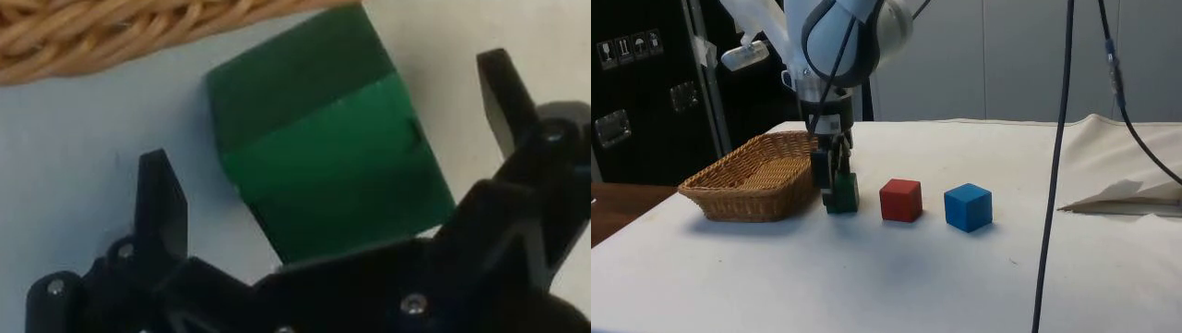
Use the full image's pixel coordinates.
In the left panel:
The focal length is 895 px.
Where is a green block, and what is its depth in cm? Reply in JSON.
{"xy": [330, 154], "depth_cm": 22.4}
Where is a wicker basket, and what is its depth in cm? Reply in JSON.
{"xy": [93, 5], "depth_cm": 18.4}
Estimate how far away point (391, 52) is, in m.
0.264
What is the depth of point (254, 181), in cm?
22.8
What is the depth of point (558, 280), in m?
0.322
